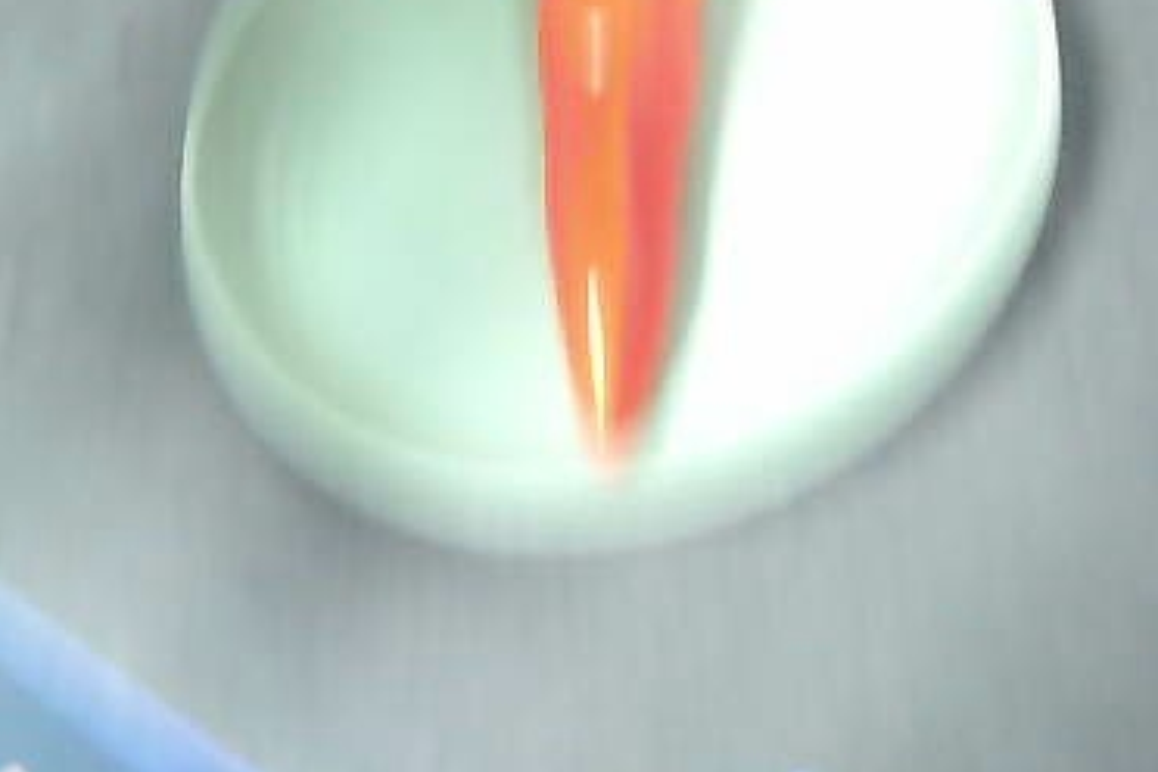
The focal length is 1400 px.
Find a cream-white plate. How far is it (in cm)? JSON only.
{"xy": [371, 297], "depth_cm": 34.9}
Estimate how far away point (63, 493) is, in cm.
36.2
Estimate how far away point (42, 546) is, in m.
0.359
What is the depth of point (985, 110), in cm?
30.2
